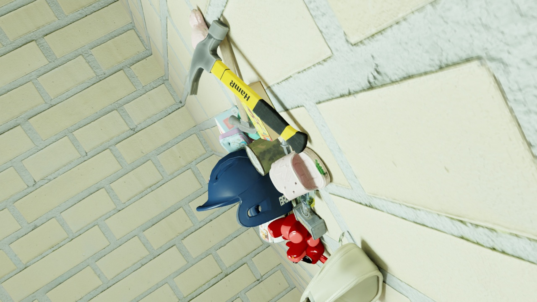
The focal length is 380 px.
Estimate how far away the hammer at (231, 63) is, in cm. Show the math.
Opposite edges: (212, 21), (245, 132)
Real size across the view ≈ 28.5 cm
Size in the image = √((245 - 212)² + (132 - 21)²) = 116 px
Distance = focal length × real size / size in the image = 380 × 28.5 / 116 = 93.4 cm
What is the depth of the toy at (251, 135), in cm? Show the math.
Opposite edges: (240, 112), (255, 139)
Real size across the view ≈ 8.9 cm
Size in the image = √((255 - 240)² + (139 - 112)²) = 31 px
Distance = focal length × real size / size in the image = 380 × 8.9 / 31 = 109.1 cm
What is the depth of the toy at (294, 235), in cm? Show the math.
Opposite edges: (278, 218), (315, 263)
Real size across the view ≈ 18.0 cm
Size in the image = √((315 - 278)² + (263 - 218)²) = 58 px
Distance = focal length × real size / size in the image = 380 × 18.0 / 58 = 117.9 cm
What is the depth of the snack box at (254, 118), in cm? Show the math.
Opposite edges: (248, 84), (277, 138)
Real size across the view ≈ 13.8 cm
Size in the image = √((277 - 248)² + (138 - 84)²) = 61 px
Distance = focal length × real size / size in the image = 380 × 13.8 / 61 = 86.0 cm
